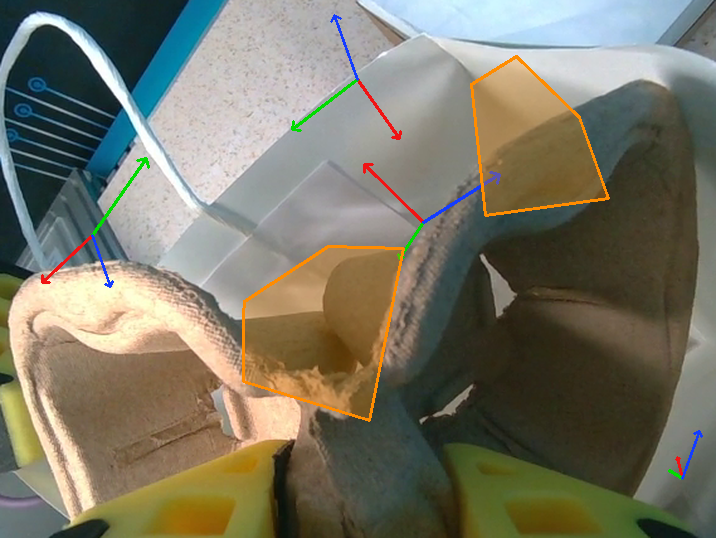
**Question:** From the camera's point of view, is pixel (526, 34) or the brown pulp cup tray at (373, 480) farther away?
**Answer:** Pixel (526, 34).

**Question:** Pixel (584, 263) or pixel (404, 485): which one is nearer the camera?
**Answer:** Pixel (404, 485).

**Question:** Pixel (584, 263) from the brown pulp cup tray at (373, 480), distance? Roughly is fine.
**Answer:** 77 millimeters.

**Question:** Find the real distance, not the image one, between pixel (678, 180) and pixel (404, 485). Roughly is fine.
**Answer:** 84 millimeters.

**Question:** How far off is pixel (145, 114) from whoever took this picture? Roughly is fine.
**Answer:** 622 millimeters.

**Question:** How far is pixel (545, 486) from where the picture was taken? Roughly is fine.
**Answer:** 69 millimeters.

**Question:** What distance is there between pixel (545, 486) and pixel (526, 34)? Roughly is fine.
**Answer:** 315 millimeters.

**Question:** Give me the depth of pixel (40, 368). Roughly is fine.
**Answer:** 116 millimeters.

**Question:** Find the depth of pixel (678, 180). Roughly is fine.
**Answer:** 102 millimeters.

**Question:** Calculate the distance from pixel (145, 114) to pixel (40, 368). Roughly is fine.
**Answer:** 583 millimeters.

